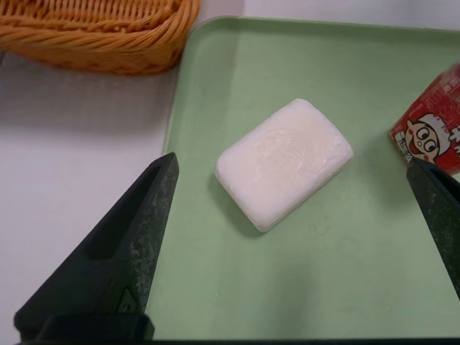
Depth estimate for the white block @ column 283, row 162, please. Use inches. It's roughly 8.2 in from the lens.
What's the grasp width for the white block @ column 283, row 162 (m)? Something like 0.060 m.
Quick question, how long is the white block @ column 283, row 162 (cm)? About 8.5 cm.
